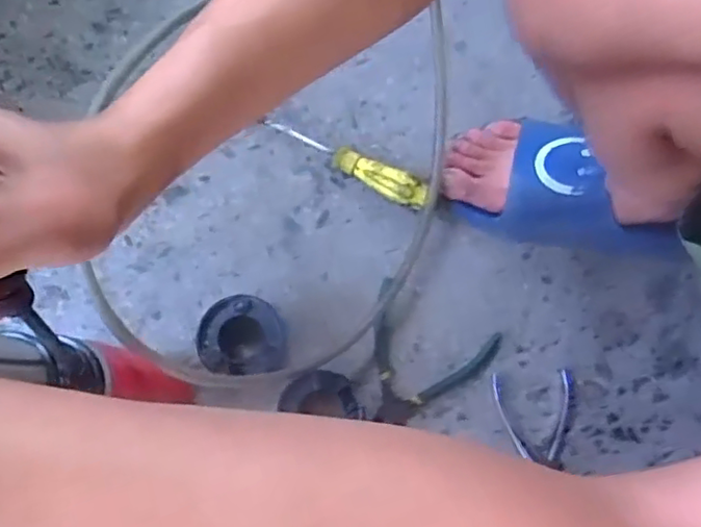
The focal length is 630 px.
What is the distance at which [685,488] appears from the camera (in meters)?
0.18

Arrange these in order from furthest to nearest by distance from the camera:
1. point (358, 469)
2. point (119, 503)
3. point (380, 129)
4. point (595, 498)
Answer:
point (380, 129) → point (595, 498) → point (358, 469) → point (119, 503)

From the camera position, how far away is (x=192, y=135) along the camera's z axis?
0.914 ft

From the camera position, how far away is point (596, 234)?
2.015 ft

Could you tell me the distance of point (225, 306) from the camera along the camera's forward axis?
551mm

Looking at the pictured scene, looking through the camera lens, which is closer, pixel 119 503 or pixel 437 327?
pixel 119 503

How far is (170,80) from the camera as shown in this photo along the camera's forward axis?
27.2 centimetres

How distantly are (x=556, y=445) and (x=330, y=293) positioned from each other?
0.866 feet

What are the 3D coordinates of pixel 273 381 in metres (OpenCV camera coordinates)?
(-0.066, 0.100, 0.530)

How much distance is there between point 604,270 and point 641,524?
512 mm

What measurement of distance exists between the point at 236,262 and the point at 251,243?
0.082 ft

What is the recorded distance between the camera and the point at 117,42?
26.36 inches

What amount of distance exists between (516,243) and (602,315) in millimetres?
113

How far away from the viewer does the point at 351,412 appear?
0.57 metres

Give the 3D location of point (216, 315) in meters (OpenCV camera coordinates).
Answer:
(-0.117, 0.045, 0.549)

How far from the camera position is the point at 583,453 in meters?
0.60

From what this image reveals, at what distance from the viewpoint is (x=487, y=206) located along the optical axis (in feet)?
2.01

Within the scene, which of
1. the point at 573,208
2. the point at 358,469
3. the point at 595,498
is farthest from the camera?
the point at 573,208

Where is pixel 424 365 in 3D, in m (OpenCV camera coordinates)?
(0.073, 0.100, 0.615)

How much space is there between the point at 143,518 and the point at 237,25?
0.719 feet

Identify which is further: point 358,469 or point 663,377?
point 663,377

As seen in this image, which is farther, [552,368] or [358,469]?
[552,368]

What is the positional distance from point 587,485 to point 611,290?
1.599 feet
